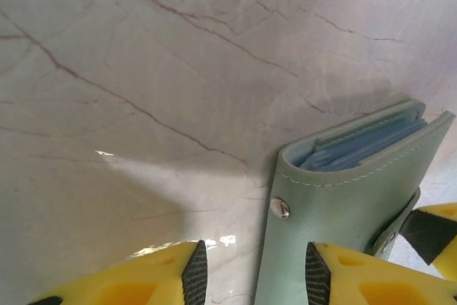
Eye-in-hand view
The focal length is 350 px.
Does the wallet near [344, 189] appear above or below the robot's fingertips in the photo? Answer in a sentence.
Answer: In the photo, the wallet near [344, 189] is above the robot's fingertips.
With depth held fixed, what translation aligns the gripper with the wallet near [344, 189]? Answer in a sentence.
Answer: 2.5 centimeters right and 1.4 centimeters up should do it.
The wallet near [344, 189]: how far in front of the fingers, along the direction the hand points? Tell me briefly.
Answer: About 1.2 centimeters, forward only.
